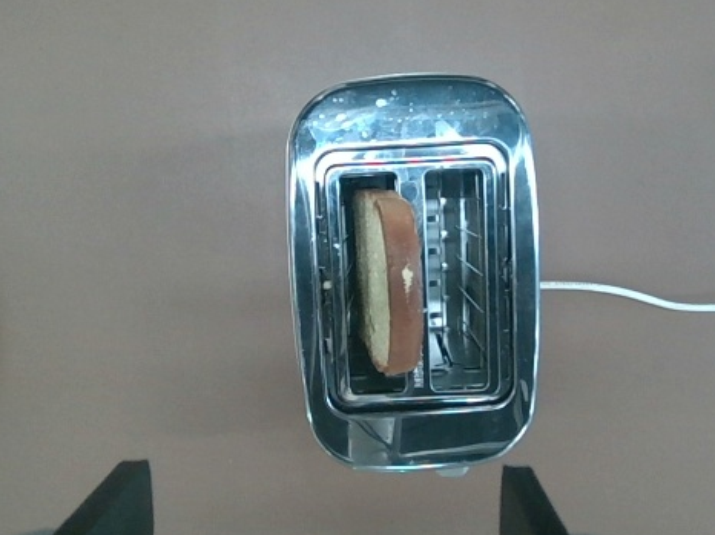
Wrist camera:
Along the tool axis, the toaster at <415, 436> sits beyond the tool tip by 206 millimeters.
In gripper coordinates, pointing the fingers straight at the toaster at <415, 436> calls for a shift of 40 millimeters right and 75 millimeters down.
